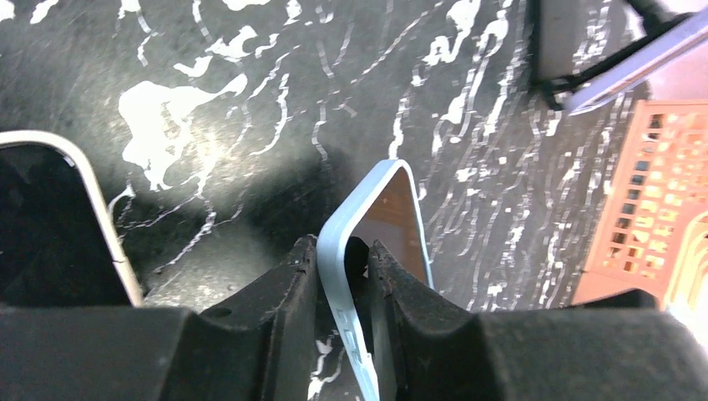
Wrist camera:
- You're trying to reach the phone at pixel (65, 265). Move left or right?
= left
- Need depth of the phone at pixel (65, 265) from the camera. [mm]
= 119
